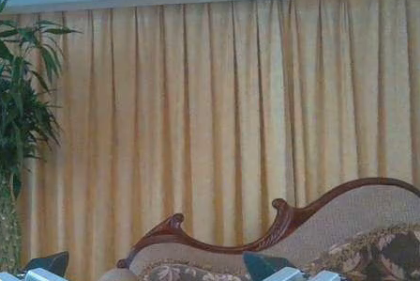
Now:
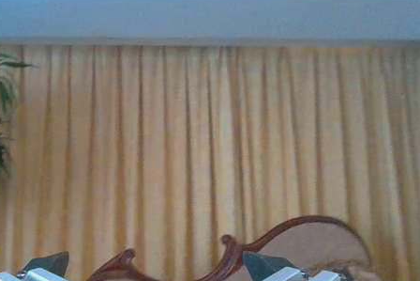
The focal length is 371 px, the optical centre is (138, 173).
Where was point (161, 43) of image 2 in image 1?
[203, 0]
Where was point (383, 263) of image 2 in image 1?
out of view
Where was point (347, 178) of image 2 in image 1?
[413, 136]
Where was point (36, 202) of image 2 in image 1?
[84, 169]
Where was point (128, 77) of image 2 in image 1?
[173, 38]
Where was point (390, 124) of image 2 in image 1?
out of view
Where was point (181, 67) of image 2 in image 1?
[228, 23]
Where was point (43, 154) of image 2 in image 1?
[89, 121]
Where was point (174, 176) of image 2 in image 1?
[222, 139]
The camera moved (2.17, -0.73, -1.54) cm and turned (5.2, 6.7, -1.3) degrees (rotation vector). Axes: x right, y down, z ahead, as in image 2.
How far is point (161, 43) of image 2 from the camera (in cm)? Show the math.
Same point in image 1: (203, 0)
Lens distortion: small
With the camera's turn undone = (203, 0) rotated by (-5.2, -6.7, 1.3) degrees = (161, 42)
Shift in y = 42 - 43 = -1 px, too small to triangulate
Estimated depth ≈ 272.3 cm
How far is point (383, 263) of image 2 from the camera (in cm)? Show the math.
Same point in image 1: out of view, so can't triangulate
Estimated depth ≈ 260.5 cm
